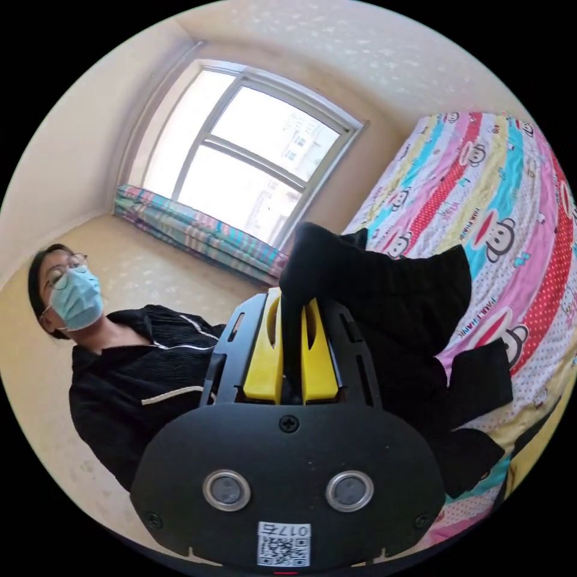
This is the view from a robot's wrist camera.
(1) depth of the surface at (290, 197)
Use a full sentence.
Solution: Measured from the camera, the surface at (290, 197) is 1.50 m away.
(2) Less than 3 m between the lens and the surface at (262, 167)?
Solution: yep
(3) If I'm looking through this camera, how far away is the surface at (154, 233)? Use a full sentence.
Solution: Relative to the camera, the surface at (154, 233) sits at a depth of 1.44 m.
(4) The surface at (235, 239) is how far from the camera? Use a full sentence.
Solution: Relative to the camera, the surface at (235, 239) sits at a depth of 1.51 m.
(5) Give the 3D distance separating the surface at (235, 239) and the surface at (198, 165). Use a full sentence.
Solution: A straight line from the surface at (235, 239) to the surface at (198, 165) would be 0.96 m long.
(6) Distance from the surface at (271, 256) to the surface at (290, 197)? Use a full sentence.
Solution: The Euclidean distance from the surface at (290, 197) to the surface at (271, 256) measures 0.63 m.
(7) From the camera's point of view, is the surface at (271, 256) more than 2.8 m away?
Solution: nope
